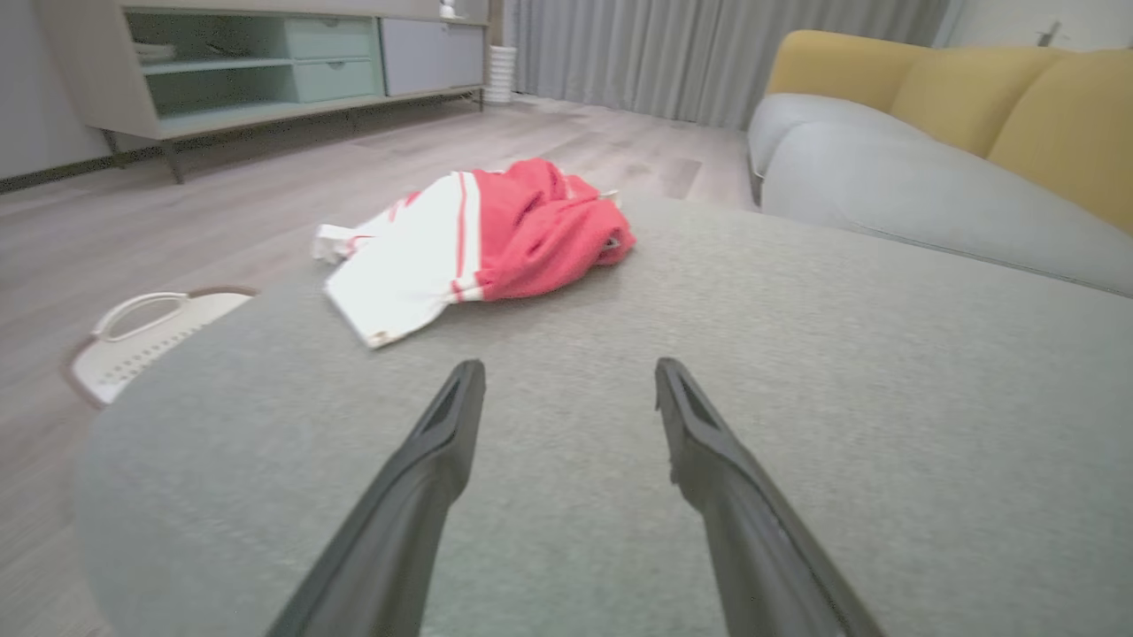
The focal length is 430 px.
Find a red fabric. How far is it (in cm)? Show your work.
Pixel: (549, 224)
Opposite edges: (480, 238), (617, 209)
Size in pixels = √((617 − 480)² + (238 − 209)²) = 140 px
True size ≈ 8.7 cm
Distance from the camera = focal length × true size / size in pixels = 430 × 8.7 / 140 = 26.7 cm
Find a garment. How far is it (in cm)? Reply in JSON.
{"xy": [497, 235], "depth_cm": 26.1}
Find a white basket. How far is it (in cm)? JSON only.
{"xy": [111, 356], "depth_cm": 52.0}
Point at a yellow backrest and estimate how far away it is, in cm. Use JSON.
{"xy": [966, 85], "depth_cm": 147.8}
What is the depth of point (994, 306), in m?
0.291
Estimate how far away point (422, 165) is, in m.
1.723
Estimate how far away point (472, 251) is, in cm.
25.7
